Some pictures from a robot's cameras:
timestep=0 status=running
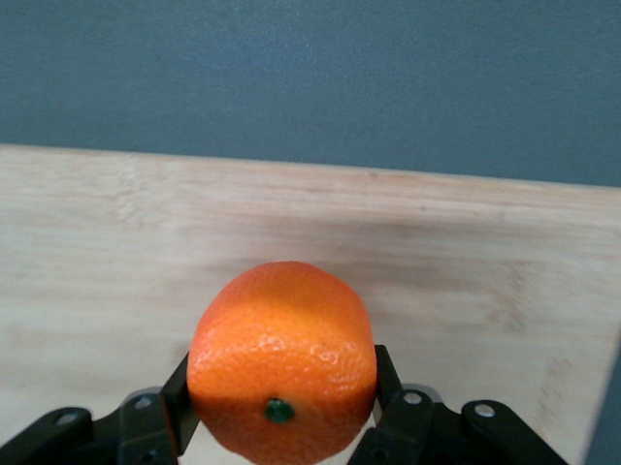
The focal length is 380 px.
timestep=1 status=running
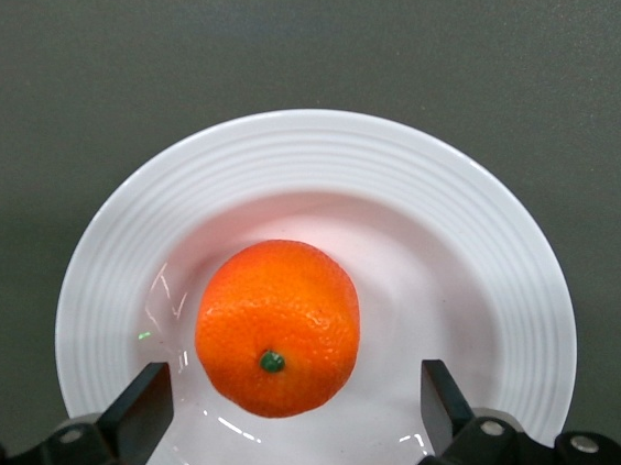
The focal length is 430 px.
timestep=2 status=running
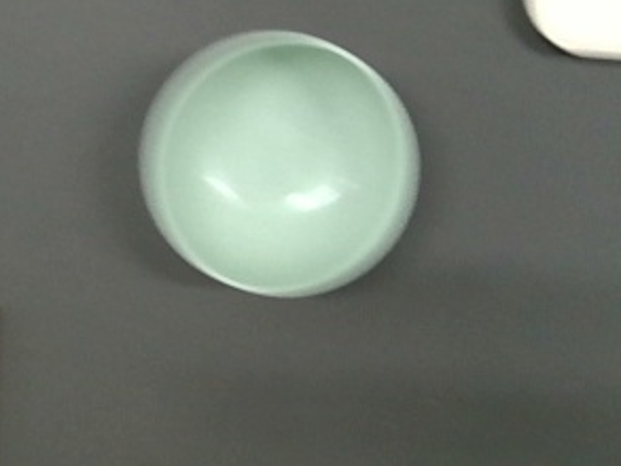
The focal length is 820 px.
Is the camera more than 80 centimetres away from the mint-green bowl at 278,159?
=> no
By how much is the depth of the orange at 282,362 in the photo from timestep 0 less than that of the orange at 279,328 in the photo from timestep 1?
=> 3 centimetres
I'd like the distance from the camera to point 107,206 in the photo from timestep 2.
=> 48 centimetres
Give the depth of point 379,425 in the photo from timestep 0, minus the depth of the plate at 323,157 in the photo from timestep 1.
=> -7 centimetres
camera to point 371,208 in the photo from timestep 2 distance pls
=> 45 centimetres
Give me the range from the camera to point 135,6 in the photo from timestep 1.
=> 18 centimetres
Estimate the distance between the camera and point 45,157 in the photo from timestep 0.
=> 17 centimetres
